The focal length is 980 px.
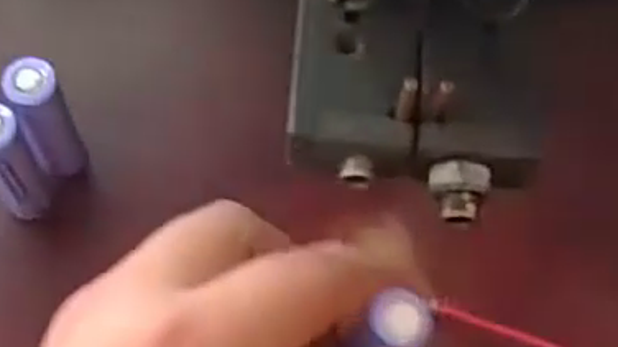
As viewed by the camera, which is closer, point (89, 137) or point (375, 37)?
point (375, 37)

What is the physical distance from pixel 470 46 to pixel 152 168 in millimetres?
165

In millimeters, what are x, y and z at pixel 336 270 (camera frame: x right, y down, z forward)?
(6, 23, 230)

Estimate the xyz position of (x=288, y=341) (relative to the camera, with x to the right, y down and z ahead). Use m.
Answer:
(-0.005, 0.037, 0.218)

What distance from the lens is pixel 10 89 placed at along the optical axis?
0.260 meters

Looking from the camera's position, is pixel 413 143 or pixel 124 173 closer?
pixel 413 143

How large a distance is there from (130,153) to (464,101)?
0.547 feet

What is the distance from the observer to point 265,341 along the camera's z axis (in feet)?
0.700

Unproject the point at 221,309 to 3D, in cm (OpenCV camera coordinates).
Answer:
(-1.9, 2.9, 21.0)

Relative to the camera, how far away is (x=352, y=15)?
233 mm

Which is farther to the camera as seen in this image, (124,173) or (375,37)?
(124,173)

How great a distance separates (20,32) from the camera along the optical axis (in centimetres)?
33.7

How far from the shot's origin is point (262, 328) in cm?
21.3

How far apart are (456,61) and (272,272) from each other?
0.065 meters

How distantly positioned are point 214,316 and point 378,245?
9.9cm

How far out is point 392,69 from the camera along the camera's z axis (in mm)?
230

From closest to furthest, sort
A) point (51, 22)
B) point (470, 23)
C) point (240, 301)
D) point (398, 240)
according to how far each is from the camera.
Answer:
point (240, 301)
point (470, 23)
point (398, 240)
point (51, 22)

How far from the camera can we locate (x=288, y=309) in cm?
21.8

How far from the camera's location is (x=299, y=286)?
22.2 cm

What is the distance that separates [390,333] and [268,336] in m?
0.035

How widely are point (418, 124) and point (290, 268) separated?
0.044 metres

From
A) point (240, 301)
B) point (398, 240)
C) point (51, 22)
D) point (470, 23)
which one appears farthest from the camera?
point (51, 22)

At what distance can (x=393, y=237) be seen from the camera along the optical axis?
0.302 meters
